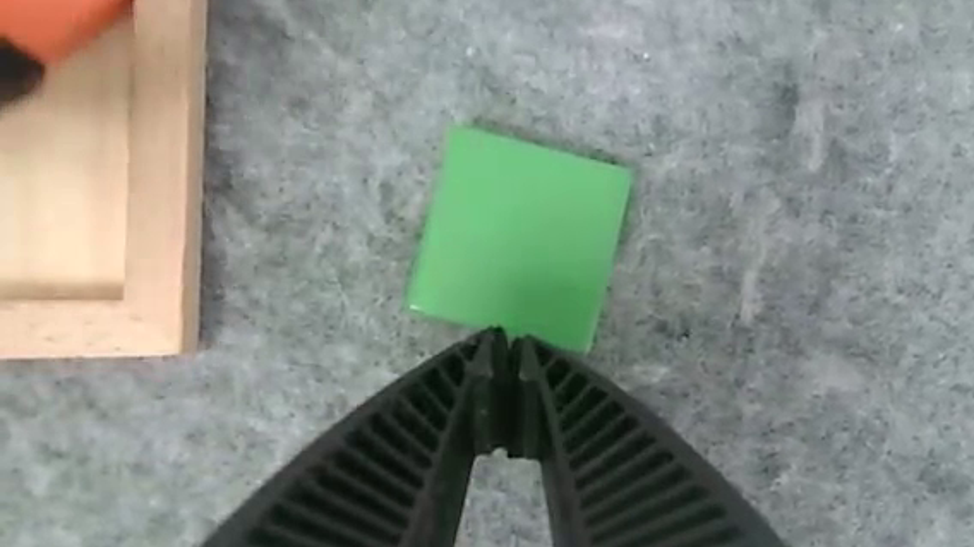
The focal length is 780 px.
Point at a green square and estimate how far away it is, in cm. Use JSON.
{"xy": [523, 235], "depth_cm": 14.6}
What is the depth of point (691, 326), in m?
0.153
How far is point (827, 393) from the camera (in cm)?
15.7
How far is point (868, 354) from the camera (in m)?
0.159
